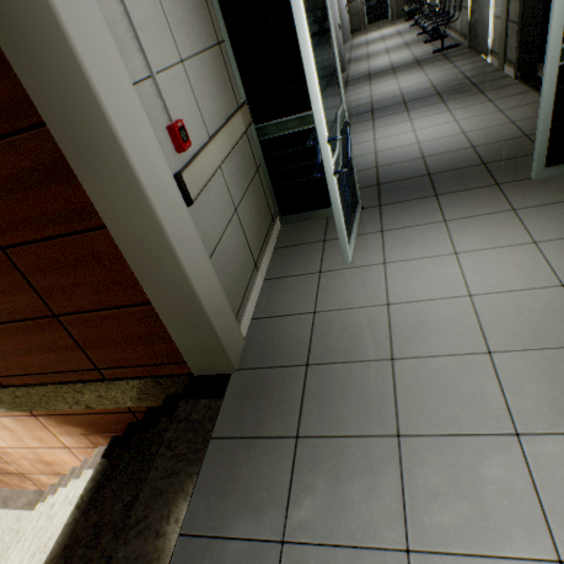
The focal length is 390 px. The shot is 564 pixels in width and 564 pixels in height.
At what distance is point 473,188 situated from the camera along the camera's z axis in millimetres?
3617

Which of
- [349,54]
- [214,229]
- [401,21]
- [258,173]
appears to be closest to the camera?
[214,229]

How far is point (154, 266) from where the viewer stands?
2064 millimetres

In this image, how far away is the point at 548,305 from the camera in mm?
2266

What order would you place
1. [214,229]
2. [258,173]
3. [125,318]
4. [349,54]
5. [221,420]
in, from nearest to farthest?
[221,420]
[125,318]
[214,229]
[258,173]
[349,54]

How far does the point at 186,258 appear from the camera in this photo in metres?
2.08

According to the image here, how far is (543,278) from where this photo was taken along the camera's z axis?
8.06 feet

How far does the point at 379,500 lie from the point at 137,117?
6.57 ft

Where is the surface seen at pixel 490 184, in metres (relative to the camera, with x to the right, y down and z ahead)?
(1.84, -0.84, 3.59)

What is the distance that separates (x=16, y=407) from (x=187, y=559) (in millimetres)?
2395

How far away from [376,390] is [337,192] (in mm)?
1418

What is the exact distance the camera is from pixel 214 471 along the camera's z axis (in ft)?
6.34

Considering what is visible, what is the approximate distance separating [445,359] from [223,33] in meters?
2.89

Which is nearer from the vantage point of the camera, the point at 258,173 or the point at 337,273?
the point at 337,273

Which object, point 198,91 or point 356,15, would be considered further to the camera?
point 356,15

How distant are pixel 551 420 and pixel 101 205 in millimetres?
2278

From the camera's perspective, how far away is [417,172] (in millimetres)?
4218

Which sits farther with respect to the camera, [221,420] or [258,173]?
[258,173]

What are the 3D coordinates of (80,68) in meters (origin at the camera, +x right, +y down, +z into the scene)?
(-0.77, -0.81, 1.55)

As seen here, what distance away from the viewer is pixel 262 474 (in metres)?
1.85

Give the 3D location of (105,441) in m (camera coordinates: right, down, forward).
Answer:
(-1.57, 1.42, 3.35)

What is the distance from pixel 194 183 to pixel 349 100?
636 cm

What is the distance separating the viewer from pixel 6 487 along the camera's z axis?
4.38 m
